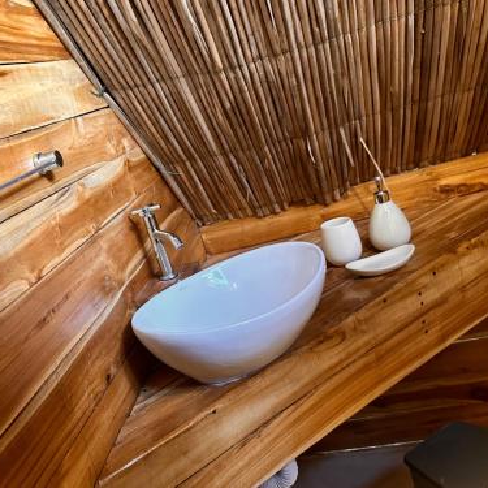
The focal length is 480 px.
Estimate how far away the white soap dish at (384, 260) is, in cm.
129.0
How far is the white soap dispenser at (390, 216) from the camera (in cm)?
136.6
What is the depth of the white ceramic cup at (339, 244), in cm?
136.0
